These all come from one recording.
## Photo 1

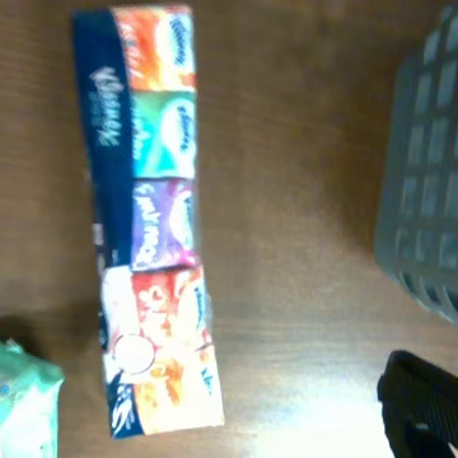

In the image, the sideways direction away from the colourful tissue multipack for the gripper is right.
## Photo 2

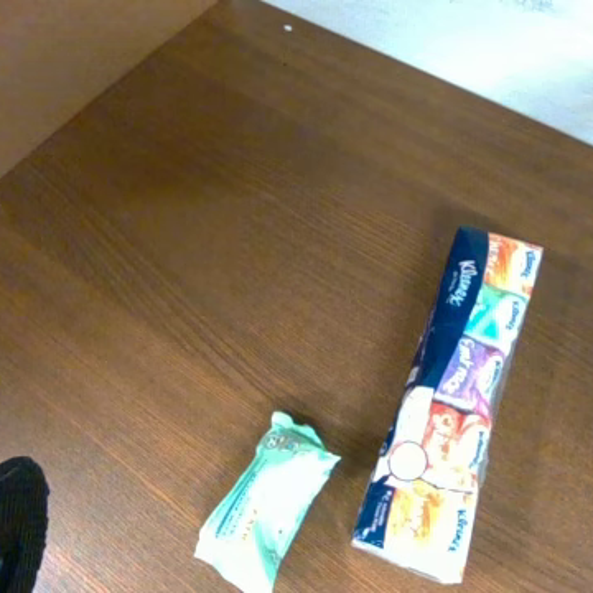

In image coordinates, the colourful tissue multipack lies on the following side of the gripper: right.
